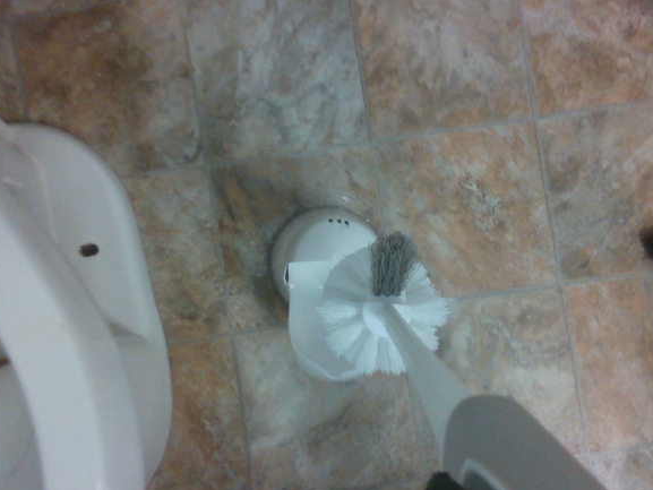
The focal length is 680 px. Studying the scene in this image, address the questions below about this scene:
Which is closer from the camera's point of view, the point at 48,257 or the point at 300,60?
the point at 48,257

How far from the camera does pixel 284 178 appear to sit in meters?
0.808

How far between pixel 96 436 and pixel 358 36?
0.553 meters

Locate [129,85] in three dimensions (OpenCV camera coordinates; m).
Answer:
(-0.229, -0.186, 0.802)

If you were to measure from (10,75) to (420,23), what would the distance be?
48.0cm

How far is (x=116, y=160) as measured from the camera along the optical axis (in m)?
0.802

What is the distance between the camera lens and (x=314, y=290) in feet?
2.288

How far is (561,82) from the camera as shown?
2.692 feet

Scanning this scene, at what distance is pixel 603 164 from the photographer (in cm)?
82.2

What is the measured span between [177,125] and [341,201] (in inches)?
8.35

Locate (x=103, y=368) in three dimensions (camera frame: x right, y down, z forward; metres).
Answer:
(-0.146, 0.081, 0.455)

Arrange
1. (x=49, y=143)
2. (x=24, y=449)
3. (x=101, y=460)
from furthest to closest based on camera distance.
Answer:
(x=49, y=143) > (x=24, y=449) > (x=101, y=460)

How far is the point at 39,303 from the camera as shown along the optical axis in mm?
436

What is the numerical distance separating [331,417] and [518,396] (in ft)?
0.730

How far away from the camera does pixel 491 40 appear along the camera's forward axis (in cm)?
81.6

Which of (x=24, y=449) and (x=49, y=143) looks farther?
(x=49, y=143)

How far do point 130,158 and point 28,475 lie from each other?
0.367 meters

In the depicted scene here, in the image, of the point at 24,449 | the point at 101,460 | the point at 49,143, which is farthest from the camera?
the point at 49,143

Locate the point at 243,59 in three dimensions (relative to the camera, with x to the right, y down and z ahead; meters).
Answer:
(-0.097, -0.219, 0.806)

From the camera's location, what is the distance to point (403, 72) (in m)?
0.811

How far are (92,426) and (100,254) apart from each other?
14.83 inches

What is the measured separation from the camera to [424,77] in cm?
81.2
